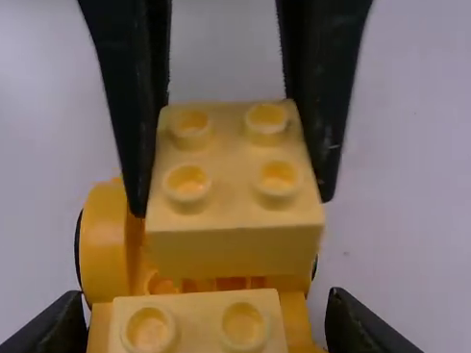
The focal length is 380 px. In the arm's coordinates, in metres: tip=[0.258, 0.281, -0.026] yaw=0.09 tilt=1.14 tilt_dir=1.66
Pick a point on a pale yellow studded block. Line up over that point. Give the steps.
Pale yellow studded block: pixel (198, 352)
Going straight down, the gripper lands at: (207, 312)
Offset right in the picture ≈ -0.001 m
Offset up in the picture ≈ -0.016 m
Picture right, in the arm's axes = (cos(yaw), sin(yaw)) = (cos(0.09), sin(0.09)) = (0.996, 0.090)
Picture up, in the arm's axes = (-sin(yaw), cos(yaw)) = (-0.090, 0.996)
Move = offset right × picture right + offset up × picture up = -0.001 × (0.996, 0.090) + (-0.016) × (-0.090, 0.996) = (0.000, -0.016) m
Goal = tip + move = (0.258, 0.281) + (0.000, -0.016) = (0.258, 0.265) m
Length of the move = √(0.000² + (-0.016)²) = 0.016 m
Lined up already (within 0.02 m)? 0.016 < 0.02, so yes
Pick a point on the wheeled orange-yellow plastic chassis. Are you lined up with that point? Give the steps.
Wheeled orange-yellow plastic chassis: pixel (296, 320)
Going straight down, the gripper lands at: (207, 312)
Offset right in the picture ≈ 0.020 m
Offset up in the picture ≈ -0.006 m
Picture right, in the arm's axes = (cos(yaw), sin(yaw)) = (cos(0.09), sin(0.09)) = (0.996, 0.090)
Picture up, in the arm's axes = (-sin(yaw), cos(yaw)) = (-0.090, 0.996)
Move = offset right × picture right + offset up × picture up = 0.020 × (0.996, 0.090) + (-0.006) × (-0.090, 0.996) = (0.020, -0.004) m
Goal = tip + move = (0.258, 0.281) + (0.020, -0.004) = (0.278, 0.277) m
Length of the move = √(0.020² + (-0.004)²) = 0.02040 m
Lined up (within 0.02 m)? 0.02040 ≥ 0.02, so no
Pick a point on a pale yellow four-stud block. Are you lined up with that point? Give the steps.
Pale yellow four-stud block: pixel (236, 179)
Going straight down, the gripper lands at: (207, 312)
Offset right in the picture ≈ 0.006 m
Offset up in the picture ≈ 0.013 m
Picture right, in the arm's axes = (cos(yaw), sin(yaw)) = (cos(0.09), sin(0.09)) = (0.996, 0.090)
Picture up, in the arm's axes = (-sin(yaw), cos(yaw)) = (-0.090, 0.996)
Move = offset right × picture right + offset up × picture up = 0.006 × (0.996, 0.090) + 0.013 × (-0.090, 0.996) = (0.005, 0.013) m
Goal = tip + move = (0.258, 0.281) + (0.005, 0.013) = (0.263, 0.294) m
Length of the move = √(0.005² + 0.013²) = 0.014 m
Lined up (within 0.02 m)? 0.014 < 0.02, so yes
